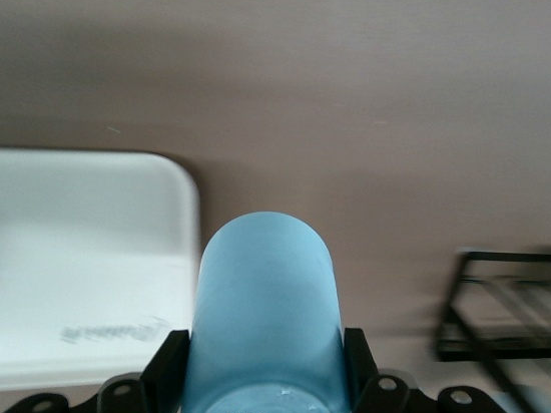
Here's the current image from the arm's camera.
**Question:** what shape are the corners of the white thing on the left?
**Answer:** The corner in view is rounded.

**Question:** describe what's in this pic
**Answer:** A light blue cylindrical object sits between black gripper fingers, with a white tray on the left and a blurry black frame on the right, over a plain brownish-grey surface.

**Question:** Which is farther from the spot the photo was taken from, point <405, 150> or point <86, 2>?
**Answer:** point <405, 150>

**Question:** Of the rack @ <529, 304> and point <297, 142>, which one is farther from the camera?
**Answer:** the rack @ <529, 304>

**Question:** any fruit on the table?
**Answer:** No, none in view.

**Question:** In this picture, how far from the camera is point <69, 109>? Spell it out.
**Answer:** twenty-eight centimetres

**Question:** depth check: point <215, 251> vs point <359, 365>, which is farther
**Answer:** point <215, 251>

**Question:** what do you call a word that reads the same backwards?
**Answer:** A palindrome

